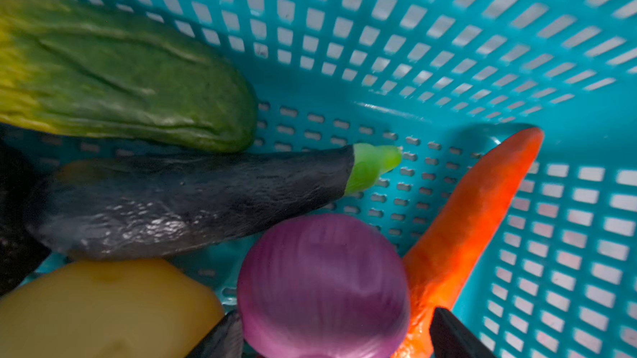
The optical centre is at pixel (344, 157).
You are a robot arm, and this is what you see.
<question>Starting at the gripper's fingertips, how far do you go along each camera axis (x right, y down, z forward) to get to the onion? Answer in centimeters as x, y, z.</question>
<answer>[-0.3, -1.8, -1.0]</answer>
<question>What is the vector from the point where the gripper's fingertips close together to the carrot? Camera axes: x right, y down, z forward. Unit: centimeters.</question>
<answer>[7.5, -3.5, 3.1]</answer>
